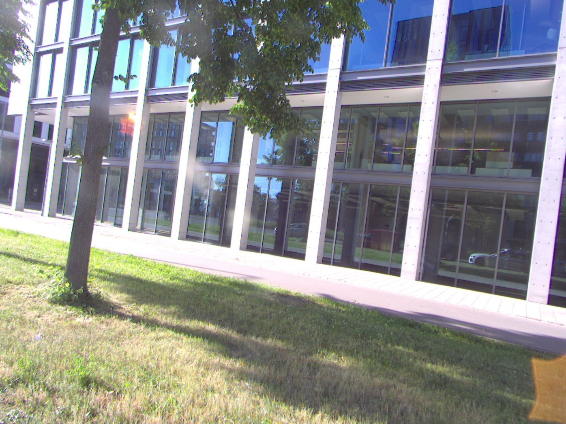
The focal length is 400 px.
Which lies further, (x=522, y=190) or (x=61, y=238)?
(x=61, y=238)

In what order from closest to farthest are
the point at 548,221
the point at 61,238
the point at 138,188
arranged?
1. the point at 548,221
2. the point at 61,238
3. the point at 138,188

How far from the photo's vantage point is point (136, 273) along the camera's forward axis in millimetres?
8454

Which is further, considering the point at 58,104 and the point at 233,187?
the point at 58,104

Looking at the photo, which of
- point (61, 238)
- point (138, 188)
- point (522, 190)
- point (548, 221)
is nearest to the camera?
point (548, 221)

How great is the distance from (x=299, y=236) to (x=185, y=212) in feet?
57.9

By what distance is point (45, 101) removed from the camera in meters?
26.7

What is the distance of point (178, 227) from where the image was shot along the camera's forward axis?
63.6 ft

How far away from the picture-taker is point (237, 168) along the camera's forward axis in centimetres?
2009

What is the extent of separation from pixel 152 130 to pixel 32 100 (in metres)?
8.82

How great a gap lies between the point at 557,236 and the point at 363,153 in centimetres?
878

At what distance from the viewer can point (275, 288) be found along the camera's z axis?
29.4 feet

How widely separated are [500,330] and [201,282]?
6.09 metres

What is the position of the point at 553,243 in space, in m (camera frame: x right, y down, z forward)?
(7.79, 0.88, 11.45)

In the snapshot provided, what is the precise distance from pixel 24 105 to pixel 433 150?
2745 cm

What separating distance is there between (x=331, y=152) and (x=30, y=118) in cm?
2324

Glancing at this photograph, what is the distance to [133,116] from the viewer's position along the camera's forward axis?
25.0 m

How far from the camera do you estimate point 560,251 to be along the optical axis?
42.6 feet

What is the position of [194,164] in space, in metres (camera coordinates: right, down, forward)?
(-4.33, -2.25, 19.74)

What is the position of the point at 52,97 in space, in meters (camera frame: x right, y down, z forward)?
(-14.98, -7.17, 26.41)

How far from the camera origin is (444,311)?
8920 millimetres

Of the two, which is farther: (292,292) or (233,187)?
(233,187)

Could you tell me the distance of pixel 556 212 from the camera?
11.5 m
